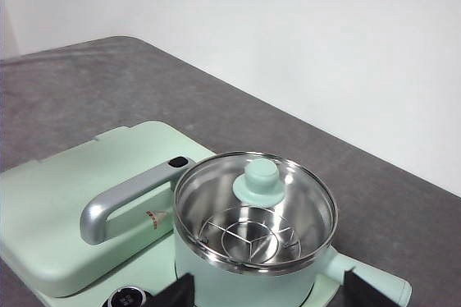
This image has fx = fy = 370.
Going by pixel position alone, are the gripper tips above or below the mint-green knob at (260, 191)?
Below
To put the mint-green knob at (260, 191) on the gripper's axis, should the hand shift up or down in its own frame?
Down
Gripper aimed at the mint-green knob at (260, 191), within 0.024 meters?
No
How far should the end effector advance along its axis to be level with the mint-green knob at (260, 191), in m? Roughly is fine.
Around 0.20 meters
